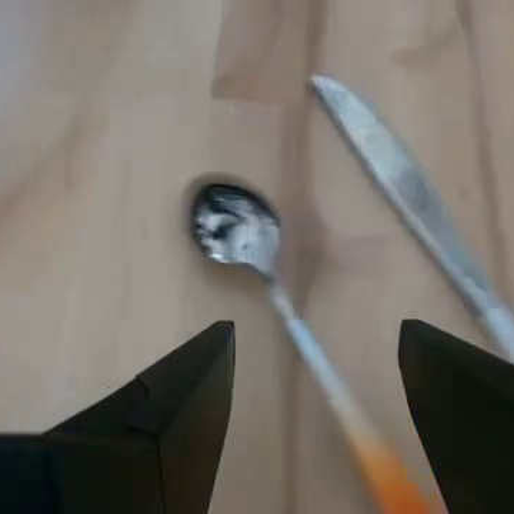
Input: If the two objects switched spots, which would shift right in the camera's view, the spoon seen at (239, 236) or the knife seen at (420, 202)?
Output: the spoon
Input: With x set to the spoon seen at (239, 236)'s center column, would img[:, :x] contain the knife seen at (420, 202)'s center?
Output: no
